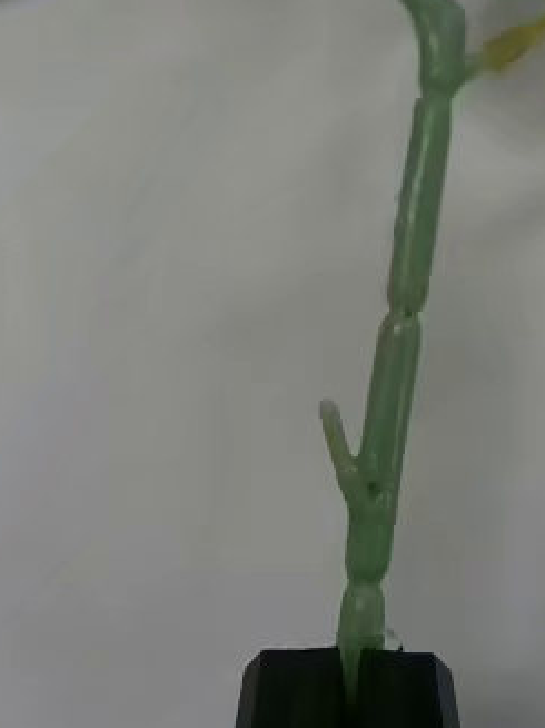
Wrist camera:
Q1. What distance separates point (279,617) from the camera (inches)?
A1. 5.9 inches

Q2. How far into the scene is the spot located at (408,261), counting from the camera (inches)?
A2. 6.2 inches

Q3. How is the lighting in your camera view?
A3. Dim and flat

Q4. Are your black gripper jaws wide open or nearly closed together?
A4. They are nearly closed together, with only a narrow gap between them.

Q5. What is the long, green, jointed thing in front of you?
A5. A plant stem, possibly artificial

